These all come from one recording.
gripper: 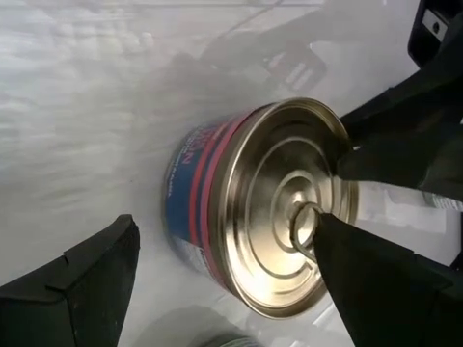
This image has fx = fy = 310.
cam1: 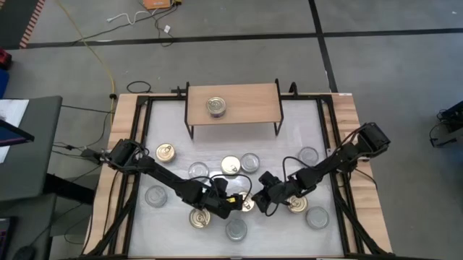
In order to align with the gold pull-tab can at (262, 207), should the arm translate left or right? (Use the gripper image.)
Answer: Right
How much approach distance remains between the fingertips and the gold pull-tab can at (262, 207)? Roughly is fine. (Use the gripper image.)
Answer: 10 mm
